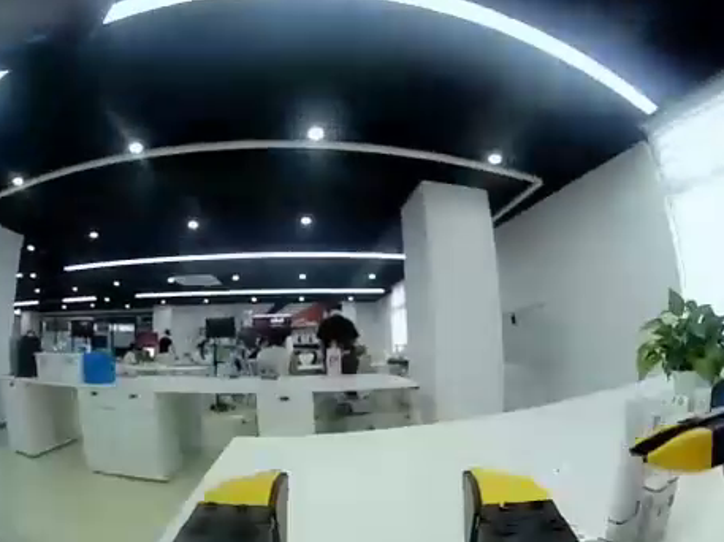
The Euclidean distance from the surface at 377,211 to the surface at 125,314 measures 13.9 ft.
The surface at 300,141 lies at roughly 7.9 ft from the camera.
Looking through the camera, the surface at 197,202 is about 10.6 ft away.
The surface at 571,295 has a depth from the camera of 8.5 ft.
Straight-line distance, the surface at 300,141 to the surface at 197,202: 5.0 ft.
